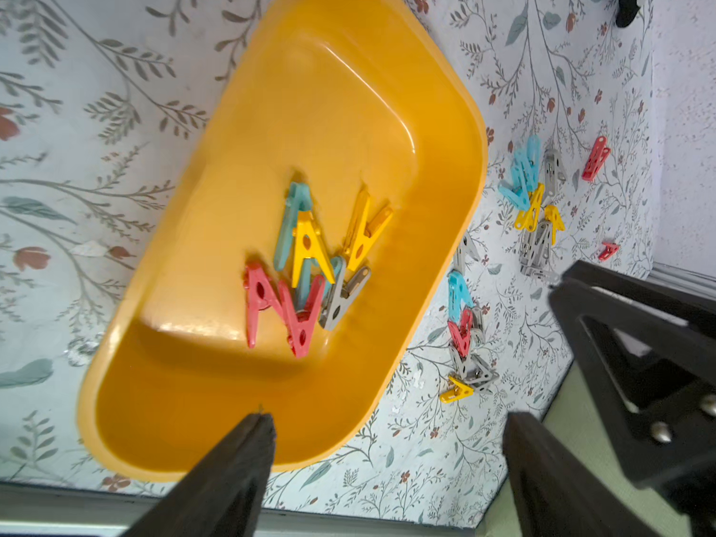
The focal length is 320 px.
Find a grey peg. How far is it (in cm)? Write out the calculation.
Position in the image: (344, 292)
Endpoints: (320, 324), (361, 267)
Apparent size = √((361 − 320)² + (324 − 267)²) = 70 px
Actual size ≈ 5.2 cm
Depth = focal length × actual size / apparent size = 320 × 5.2 / 70 = 23.8 cm
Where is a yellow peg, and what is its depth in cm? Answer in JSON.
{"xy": [309, 243], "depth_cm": 20.5}
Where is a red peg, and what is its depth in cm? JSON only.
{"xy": [262, 296], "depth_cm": 20.6}
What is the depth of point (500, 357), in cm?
46.9
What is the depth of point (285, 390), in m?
0.237
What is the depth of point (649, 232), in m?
0.720
